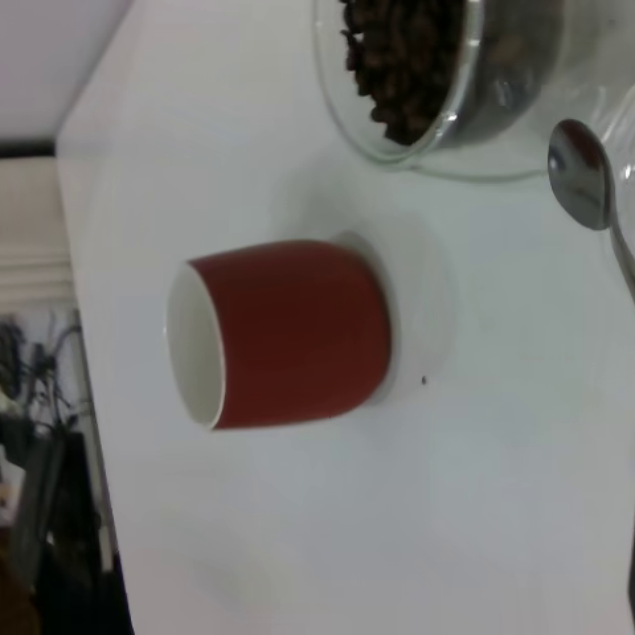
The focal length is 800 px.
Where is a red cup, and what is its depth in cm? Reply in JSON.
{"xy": [279, 327], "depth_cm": 35.6}
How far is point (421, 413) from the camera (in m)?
0.386
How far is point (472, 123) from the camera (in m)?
0.238
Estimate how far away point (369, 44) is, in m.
0.253
